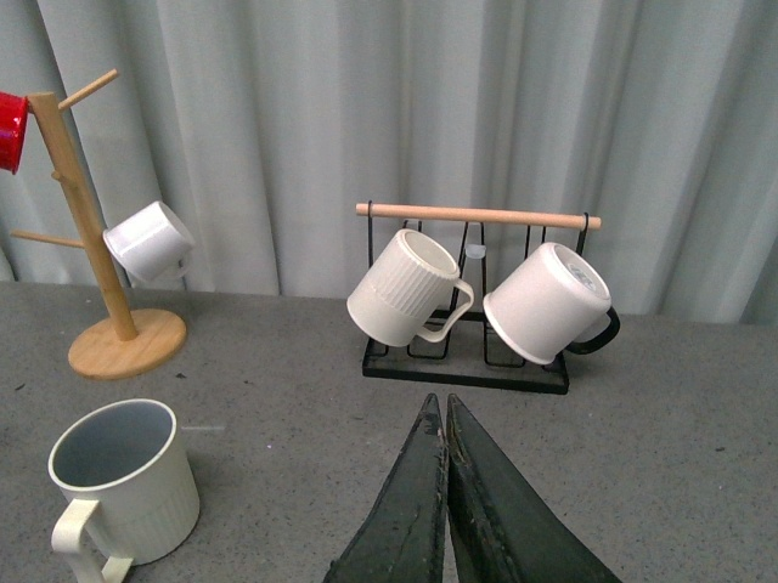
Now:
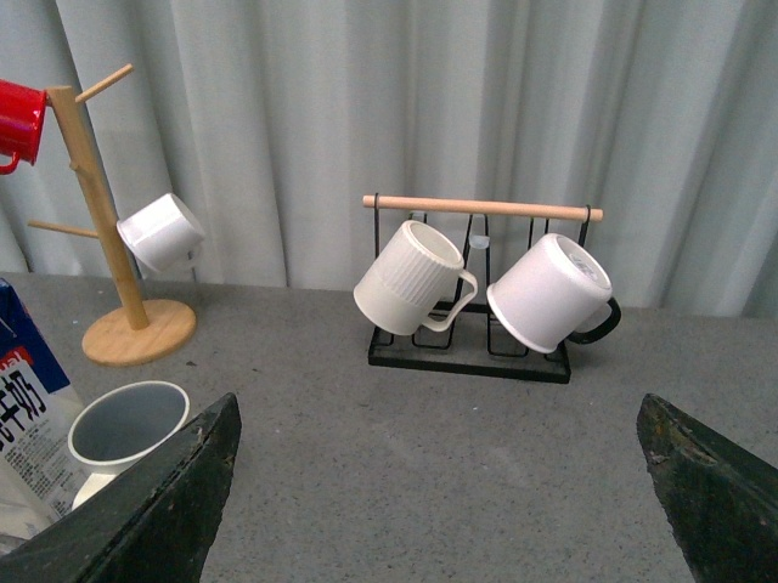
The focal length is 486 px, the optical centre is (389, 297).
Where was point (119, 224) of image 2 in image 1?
[106, 233]
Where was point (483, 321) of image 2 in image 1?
[479, 329]
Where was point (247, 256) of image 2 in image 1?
[238, 264]
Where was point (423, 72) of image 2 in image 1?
[417, 76]
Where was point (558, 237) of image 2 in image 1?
[556, 246]
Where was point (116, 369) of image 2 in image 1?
[103, 382]
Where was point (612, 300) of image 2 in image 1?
[611, 310]
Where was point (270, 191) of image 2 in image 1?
[261, 197]
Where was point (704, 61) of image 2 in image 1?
[703, 65]
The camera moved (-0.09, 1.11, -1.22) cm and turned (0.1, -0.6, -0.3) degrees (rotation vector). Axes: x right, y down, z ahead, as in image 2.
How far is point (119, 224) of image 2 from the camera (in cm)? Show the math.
Match in image 1: (106, 233)
Lens distortion: small
Without the rotation = (106, 233) rotated by (-0.1, 0.6, 0.3) degrees = (113, 233)
Shift in y = 233 - 224 = 9 px, too small to triangulate
Estimated depth ~ 52.8 cm
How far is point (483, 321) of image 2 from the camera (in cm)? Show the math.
Match in image 1: (479, 329)
Lens distortion: small
Without the rotation = (479, 329) rotated by (-0.1, 0.6, 0.3) degrees = (484, 330)
Shift in y = 330 - 321 = 9 px, too small to triangulate
Estimated depth ~ 63.1 cm
